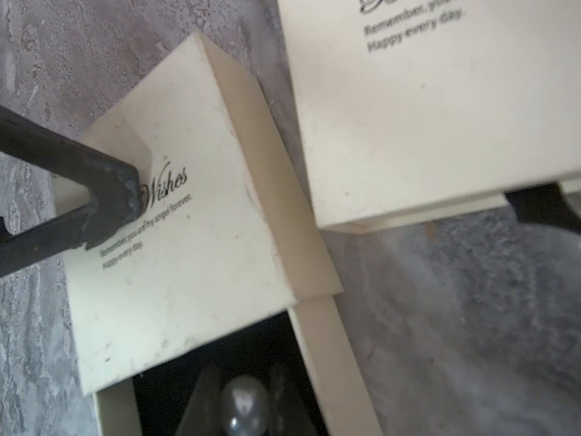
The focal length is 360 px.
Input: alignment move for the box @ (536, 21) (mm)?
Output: 51 millimeters to the right, 83 millimeters up.
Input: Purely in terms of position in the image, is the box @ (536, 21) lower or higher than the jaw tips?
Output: Higher.
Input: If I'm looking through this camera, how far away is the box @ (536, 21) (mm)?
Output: 64 millimeters.
